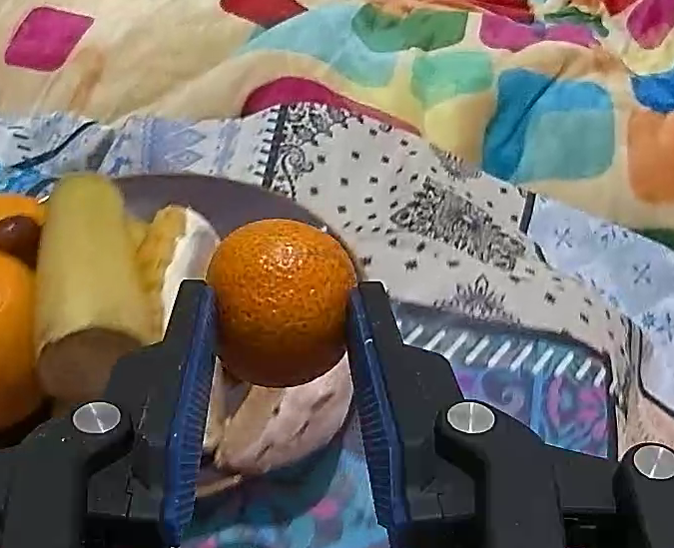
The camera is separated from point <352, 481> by 22.2 cm.
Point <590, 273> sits 44.6 cm from the camera.
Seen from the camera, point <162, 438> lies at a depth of 7.9 cm.
